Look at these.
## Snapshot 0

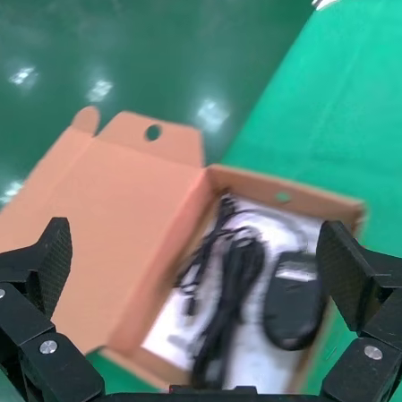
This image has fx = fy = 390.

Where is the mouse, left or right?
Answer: right
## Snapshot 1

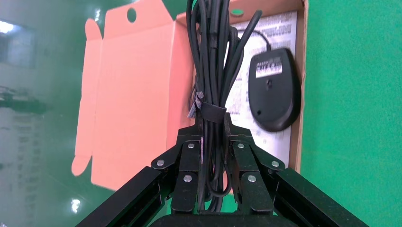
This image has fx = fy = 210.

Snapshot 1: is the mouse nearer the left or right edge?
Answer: right
